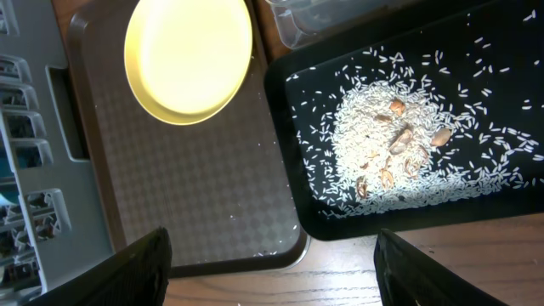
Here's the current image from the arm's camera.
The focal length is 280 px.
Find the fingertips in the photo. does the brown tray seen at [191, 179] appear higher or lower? higher
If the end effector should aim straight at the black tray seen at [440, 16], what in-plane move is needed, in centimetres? 15.6 to the right / 8.0 up
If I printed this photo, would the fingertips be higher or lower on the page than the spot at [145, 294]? higher
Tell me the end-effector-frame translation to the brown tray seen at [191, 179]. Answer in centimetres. 10.4 to the left / 11.2 down / 24.1 forward
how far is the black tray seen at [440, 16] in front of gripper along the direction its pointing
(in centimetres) 21.0
